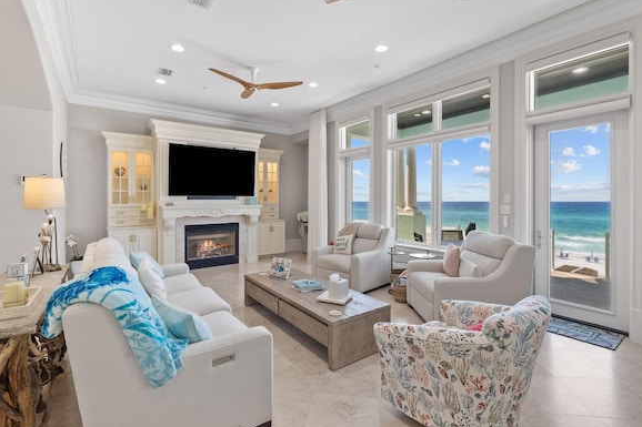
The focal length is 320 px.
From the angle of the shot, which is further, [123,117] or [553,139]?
[123,117]

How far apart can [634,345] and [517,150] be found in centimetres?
209

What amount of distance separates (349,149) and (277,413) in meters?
4.76

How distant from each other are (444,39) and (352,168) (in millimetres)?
3050

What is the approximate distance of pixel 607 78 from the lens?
305 cm

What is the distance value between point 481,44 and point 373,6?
1.63 meters

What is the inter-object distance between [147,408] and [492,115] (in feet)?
14.0

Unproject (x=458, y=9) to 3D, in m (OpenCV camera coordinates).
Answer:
(1.32, -1.97, 3.02)

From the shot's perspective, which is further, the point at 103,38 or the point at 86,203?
the point at 86,203

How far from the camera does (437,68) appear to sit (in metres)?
4.30

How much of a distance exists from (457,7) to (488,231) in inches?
103

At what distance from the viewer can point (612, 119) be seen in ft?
9.94

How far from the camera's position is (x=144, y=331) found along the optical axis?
1.34m

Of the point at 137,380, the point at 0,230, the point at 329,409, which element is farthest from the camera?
the point at 0,230

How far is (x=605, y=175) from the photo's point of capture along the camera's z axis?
3.13 meters

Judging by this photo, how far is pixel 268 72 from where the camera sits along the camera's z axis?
4.46 metres

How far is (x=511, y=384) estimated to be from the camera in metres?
1.51

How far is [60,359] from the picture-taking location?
2339 millimetres

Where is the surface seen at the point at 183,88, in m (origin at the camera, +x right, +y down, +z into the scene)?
(-2.22, -2.04, 5.05)

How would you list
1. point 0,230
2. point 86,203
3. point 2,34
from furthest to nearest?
point 86,203 > point 0,230 > point 2,34

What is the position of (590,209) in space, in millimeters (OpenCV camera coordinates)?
(2734, -50, 3235)

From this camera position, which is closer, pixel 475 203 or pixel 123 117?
pixel 475 203

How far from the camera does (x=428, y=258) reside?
13.6ft
